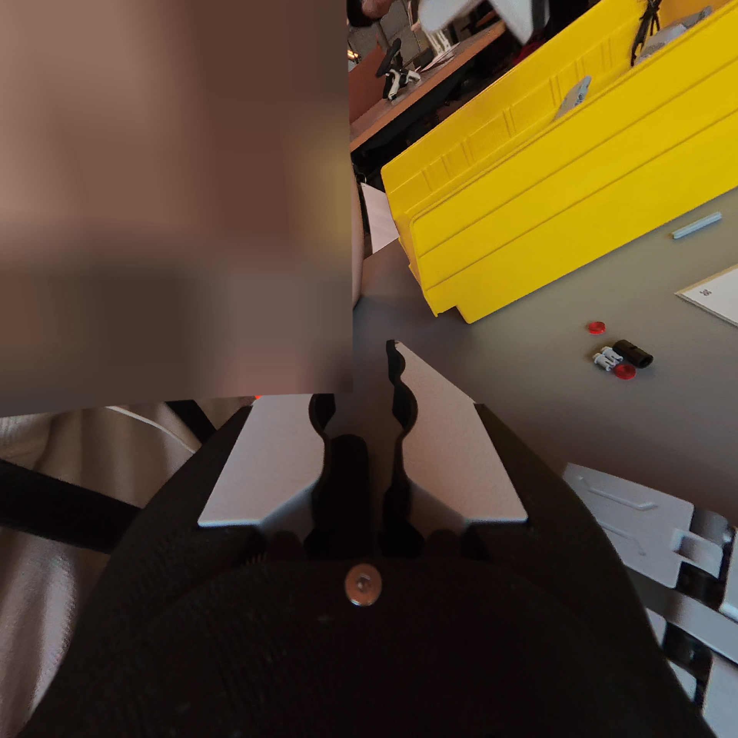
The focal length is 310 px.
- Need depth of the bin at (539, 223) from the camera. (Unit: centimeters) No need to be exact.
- Roughly 20 centimeters from the viewpoint.
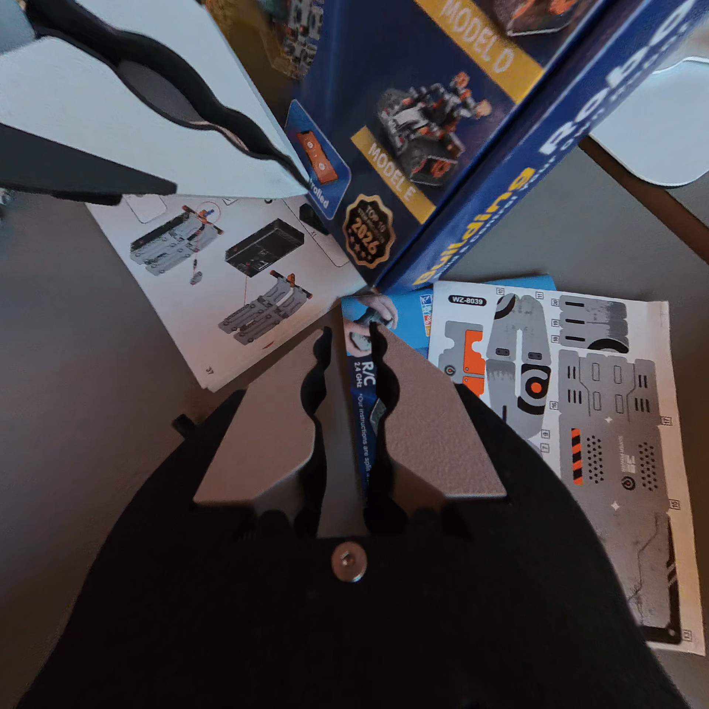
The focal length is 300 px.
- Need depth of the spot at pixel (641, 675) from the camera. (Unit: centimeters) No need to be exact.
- Roughly 4 centimeters from the viewpoint.
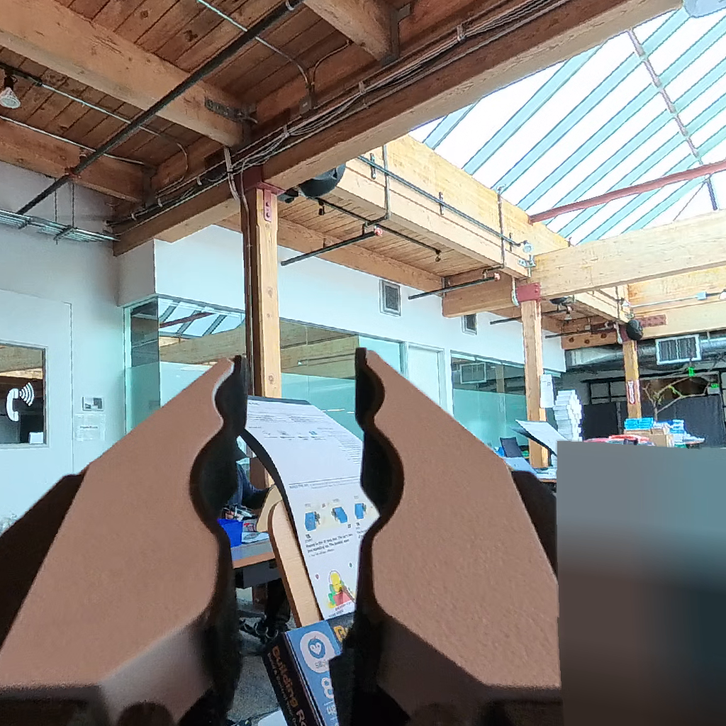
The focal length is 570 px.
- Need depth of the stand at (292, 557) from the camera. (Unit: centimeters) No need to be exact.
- Roughly 71 centimeters from the viewpoint.
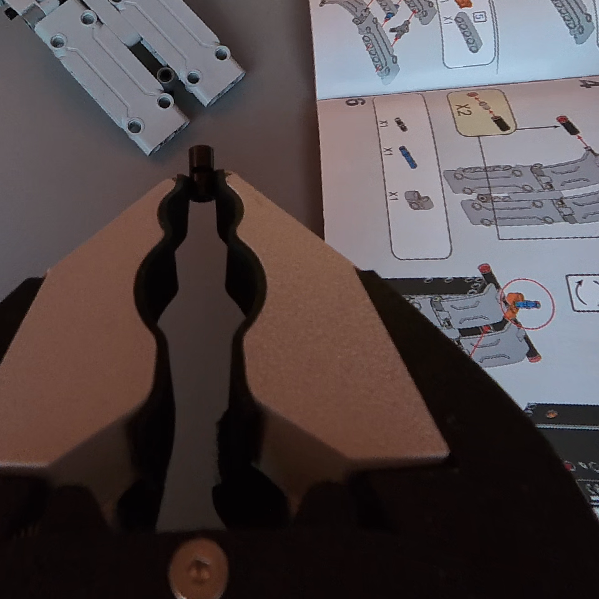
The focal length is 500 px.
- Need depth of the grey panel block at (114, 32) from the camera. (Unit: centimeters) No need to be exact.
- Roughly 18 centimeters from the viewpoint.
